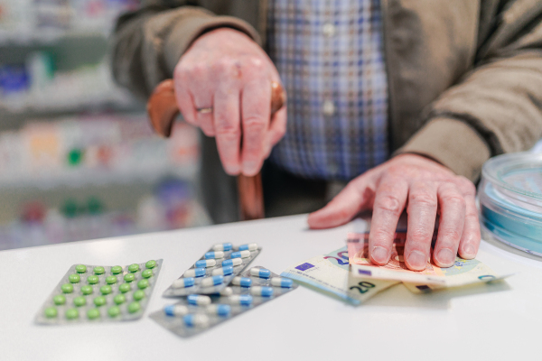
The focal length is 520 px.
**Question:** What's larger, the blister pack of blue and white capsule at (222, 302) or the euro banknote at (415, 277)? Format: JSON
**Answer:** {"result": "euro banknote"}

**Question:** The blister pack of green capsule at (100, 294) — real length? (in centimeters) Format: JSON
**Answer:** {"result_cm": 8.6}

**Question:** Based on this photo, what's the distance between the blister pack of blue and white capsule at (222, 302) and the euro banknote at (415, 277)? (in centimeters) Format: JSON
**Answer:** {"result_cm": 13.2}

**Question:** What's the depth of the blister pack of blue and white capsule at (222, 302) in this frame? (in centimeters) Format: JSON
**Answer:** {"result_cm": 35.4}

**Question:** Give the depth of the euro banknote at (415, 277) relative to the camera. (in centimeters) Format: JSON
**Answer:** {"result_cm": 35.2}

